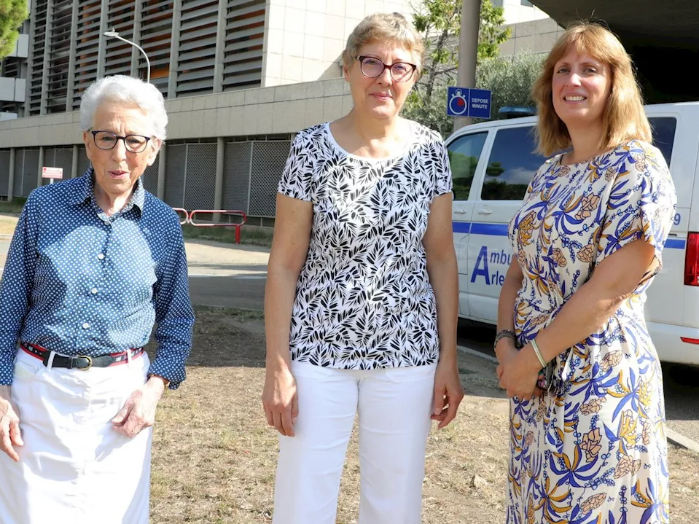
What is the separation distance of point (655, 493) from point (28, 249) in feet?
6.18

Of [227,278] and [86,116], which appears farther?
[227,278]

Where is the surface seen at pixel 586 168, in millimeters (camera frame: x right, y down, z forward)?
(673, -265, 2610)

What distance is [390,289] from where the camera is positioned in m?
2.71

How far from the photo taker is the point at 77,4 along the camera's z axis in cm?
4611

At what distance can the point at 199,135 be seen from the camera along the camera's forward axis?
3481 cm

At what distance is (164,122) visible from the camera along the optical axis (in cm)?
276

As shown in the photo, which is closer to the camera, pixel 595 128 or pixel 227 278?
pixel 595 128

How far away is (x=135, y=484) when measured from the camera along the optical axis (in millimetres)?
2679

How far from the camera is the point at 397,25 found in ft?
8.84

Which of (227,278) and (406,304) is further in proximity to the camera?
(227,278)

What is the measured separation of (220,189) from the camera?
34421mm

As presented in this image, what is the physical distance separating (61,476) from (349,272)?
39.4 inches

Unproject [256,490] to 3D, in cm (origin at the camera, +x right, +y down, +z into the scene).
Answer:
(-47, 114, 455)

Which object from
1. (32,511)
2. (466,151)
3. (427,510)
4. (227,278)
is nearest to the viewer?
(32,511)

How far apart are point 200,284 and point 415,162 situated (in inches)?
470

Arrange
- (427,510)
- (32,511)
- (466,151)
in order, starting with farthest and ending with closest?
(466,151) → (427,510) → (32,511)

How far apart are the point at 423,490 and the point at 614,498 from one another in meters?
2.22

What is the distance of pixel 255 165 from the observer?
32603mm

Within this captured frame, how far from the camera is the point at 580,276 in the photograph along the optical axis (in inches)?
101

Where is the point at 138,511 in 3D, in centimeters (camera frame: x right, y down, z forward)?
(-63, 74, 271)

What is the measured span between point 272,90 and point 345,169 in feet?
95.2

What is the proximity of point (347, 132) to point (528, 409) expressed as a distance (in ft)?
3.25
